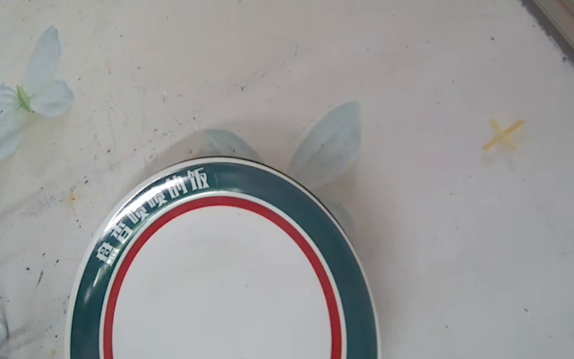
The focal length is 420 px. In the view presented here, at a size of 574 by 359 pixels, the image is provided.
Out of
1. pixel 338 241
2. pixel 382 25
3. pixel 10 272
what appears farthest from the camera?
pixel 10 272

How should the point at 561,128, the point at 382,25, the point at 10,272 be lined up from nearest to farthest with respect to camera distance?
the point at 561,128
the point at 382,25
the point at 10,272

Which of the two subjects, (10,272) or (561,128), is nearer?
(561,128)

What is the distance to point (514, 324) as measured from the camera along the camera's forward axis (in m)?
0.22

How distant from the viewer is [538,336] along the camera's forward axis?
216 millimetres

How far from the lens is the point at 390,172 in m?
0.24

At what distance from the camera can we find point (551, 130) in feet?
0.77

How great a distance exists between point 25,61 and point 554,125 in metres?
0.38

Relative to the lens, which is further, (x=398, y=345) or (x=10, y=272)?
(x=10, y=272)

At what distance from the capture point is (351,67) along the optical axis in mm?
263

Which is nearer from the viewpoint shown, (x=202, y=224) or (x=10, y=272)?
(x=202, y=224)

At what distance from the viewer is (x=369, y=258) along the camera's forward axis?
0.23 m

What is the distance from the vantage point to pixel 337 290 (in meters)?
0.21

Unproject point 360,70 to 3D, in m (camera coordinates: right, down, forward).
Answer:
(0.042, -0.062, 0.262)

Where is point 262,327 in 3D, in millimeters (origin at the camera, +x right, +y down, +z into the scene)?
(-15, 74, 224)

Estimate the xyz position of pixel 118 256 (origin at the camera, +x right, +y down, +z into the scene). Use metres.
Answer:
(-0.105, 0.044, 0.244)

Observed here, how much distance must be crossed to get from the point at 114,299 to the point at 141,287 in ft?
0.06

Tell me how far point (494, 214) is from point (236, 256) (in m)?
0.14

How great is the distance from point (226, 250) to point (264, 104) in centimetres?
9.3

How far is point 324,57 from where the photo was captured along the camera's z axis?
26.9 cm

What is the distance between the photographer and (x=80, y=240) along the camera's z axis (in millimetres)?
281

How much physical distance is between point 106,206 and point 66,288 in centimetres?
6.0

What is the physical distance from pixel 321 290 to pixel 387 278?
0.125 feet
